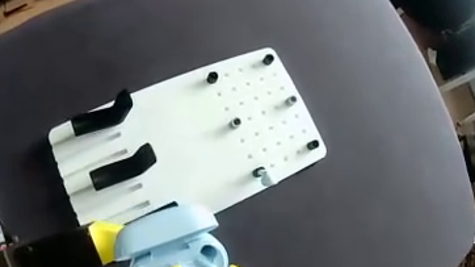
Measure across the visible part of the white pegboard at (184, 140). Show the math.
Real span: about 15.3 cm
Endpoints: (161, 83), (212, 210)
Apparent span = sqrt((212 - 161)^2 + (210 - 83)^2) = 137 px
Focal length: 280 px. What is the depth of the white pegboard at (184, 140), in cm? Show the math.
Distance = focal length * real span / apparent span = 280 * 15.3 / 137 = 31.3 cm
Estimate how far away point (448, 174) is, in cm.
39.2
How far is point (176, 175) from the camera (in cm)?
29.2
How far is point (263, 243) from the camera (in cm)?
30.6
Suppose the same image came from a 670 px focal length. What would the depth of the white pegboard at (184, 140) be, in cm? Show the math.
Distance = focal length * real span / apparent span = 670 * 15.3 / 137 = 74.8 cm
